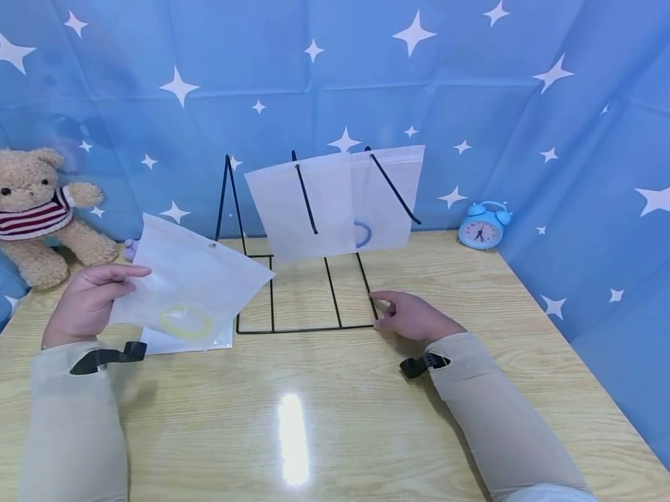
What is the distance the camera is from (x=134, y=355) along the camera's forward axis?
399mm

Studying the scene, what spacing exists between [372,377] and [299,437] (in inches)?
5.91

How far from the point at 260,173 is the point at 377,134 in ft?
0.894

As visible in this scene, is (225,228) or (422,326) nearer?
(422,326)

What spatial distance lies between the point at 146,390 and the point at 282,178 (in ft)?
1.372

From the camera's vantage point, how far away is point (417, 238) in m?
0.814

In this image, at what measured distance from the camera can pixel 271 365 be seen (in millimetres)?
531

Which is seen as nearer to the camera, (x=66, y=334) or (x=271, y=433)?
(x=66, y=334)

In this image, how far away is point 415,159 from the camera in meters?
0.528

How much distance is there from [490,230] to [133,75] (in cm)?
75.6

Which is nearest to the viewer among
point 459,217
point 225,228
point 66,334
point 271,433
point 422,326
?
point 66,334

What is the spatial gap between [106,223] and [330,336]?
0.545 m

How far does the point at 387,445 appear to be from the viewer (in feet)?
1.531

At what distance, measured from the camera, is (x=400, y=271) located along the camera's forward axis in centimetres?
72.5

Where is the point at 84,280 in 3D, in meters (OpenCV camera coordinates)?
(-0.314, 0.042, 0.380)

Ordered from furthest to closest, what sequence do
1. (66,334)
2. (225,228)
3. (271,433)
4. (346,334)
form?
(225,228) → (346,334) → (271,433) → (66,334)

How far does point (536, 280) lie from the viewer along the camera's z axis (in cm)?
72.0

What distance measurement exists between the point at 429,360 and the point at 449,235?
0.420 metres

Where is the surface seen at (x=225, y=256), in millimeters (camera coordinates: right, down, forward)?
(-126, 7, 367)

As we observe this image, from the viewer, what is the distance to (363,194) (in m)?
0.575

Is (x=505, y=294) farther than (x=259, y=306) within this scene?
Yes

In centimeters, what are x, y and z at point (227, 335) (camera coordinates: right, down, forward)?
(-18.5, 16.2, 55.2)

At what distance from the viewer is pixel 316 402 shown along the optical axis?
19.60 inches
